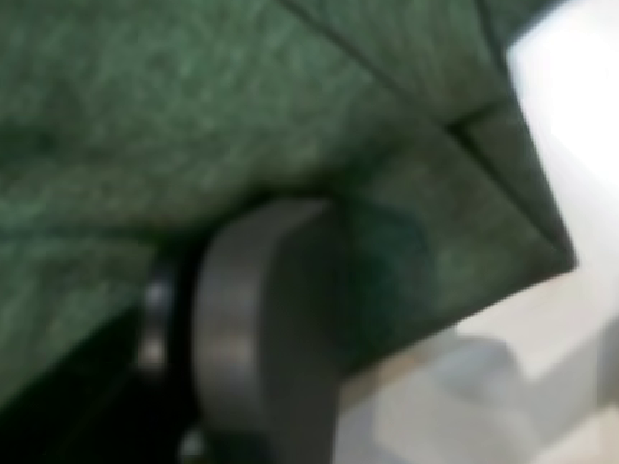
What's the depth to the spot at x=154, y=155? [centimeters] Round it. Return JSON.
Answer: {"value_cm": 12}
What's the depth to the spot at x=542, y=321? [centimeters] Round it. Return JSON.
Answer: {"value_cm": 12}
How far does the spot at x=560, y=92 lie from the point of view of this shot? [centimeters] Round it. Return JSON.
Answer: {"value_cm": 11}
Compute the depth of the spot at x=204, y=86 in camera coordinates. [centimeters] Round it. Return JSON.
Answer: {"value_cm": 11}
